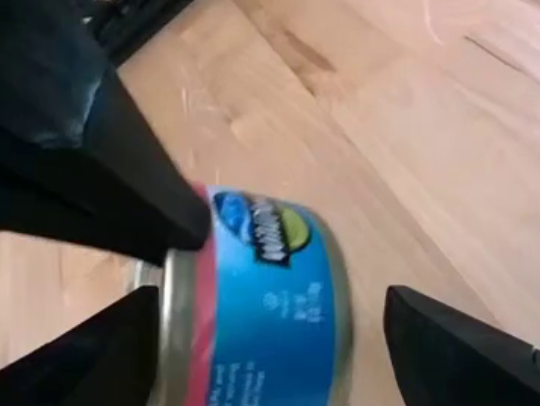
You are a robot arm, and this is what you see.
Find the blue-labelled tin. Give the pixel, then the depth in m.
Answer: column 265, row 320, 0.095 metres
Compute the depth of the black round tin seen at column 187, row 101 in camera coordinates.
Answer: I can't tell, because I don't see any black round tin.
